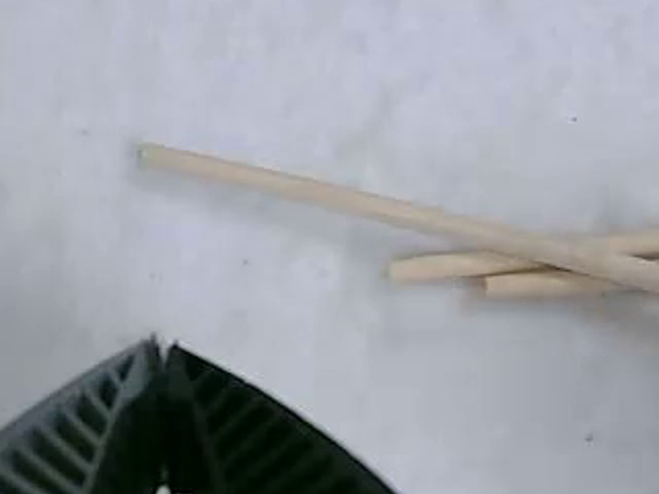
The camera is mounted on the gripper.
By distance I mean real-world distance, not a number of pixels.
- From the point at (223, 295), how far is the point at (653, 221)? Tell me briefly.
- My estimate is 80 millimeters.
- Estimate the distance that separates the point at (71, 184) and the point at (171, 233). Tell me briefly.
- I get 24 millimeters.
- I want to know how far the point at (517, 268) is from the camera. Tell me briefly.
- I'd say 181 millimeters.
